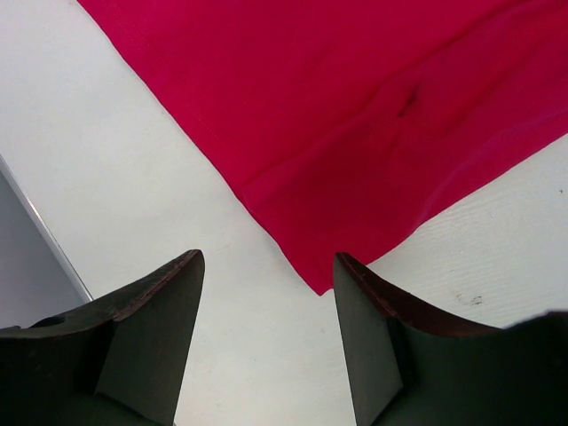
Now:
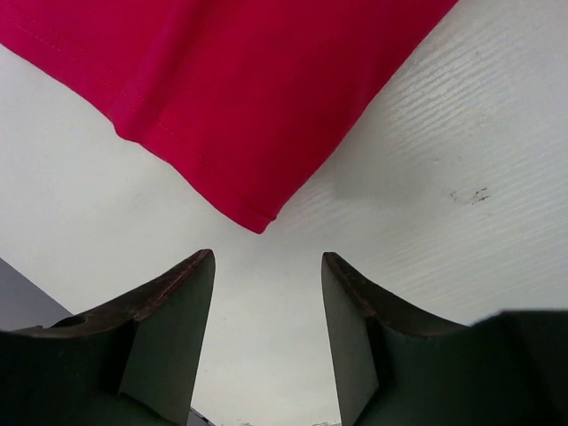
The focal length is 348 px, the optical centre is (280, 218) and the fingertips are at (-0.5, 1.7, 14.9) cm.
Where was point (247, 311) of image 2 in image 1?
[279, 355]
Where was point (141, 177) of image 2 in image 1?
[234, 234]
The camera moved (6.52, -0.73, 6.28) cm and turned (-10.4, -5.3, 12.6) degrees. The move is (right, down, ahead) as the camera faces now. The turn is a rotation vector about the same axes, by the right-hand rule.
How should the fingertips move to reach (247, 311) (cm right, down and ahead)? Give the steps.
In image 1: (279, 355)
Lens distortion: small
Without the rotation = (279, 355) rotated by (10.4, 5.3, -12.6) degrees = (332, 281)
Parallax in x = 332 - 247 = 85 px
Pixels from centre = 332 - 280 = 52 px
Depth = (focal length * move right - pixels from centre * move ahead) / parallax = (348 * 6.52 - 52 * 6.28) / 85 = (2268.96 - 326.56) / 85 = 1942.4 / 85 = 22.9 cm
Right of the camera = (x - centre x) * depth / focal length = (247 - 280) * 22.9 / 348 = -2.2 cm
Down from the camera = (y - centre y) * depth / focal length = (311 - 218) * 22.9 / 348 = 6.1 cm
Offset = (right, down, depth) - fingertips = (-2.2, 6.1, 22.9) - (-0.5, 1.7, 14.9) = (-1.7, 4.4, 8.0) cm
If I closed now, would that point be between the fingertips? no
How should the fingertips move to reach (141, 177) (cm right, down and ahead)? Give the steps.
In image 1: (234, 234)
Lens distortion: small
Without the rotation = (234, 234) rotated by (10.4, 5.3, -12.6) degrees = (264, 177)
Parallax in x = 264 - 141 = 123 px
Pixels from centre = 264 - 280 = -16 px
Depth = (focal length * move right - pixels from centre * move ahead) / parallax = (348 * 6.52 - (-16) * 6.28) / 123 = (2268.96 - (-100.48)) / 123 = 2369.44 / 123 = 19.3 cm
Right of the camera = (x - centre x) * depth / focal length = (141 - 280) * 19.3 / 348 = -7.7 cm
Down from the camera = (y - centre y) * depth / focal length = (177 - 218) * 19.3 / 348 = -2.3 cm
Offset = (right, down, depth) - fingertips = (-7.7, -2.3, 19.3) - (-0.5, 1.7, 14.9) = (-7.2, -4.0, 4.4) cm
If I closed now, would that point be between the fingertips? no
